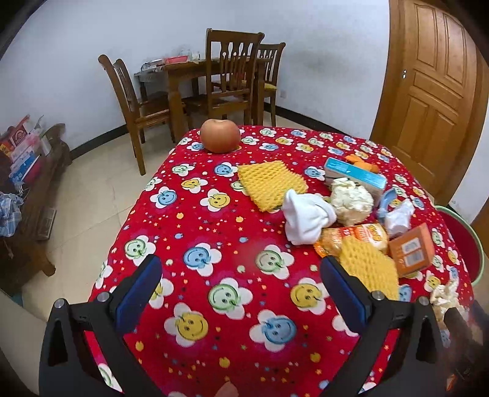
the white sock-like cloth depth from viewpoint (cm) ... 17
foreground pick, the red smiley tablecloth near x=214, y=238 vs the apple ... red smiley tablecloth
the table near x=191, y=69 depth value (cm) ... 88
the apple aperture needed (cm) ... 8
deeper of the blue box and the crumpled paper ball ... blue box
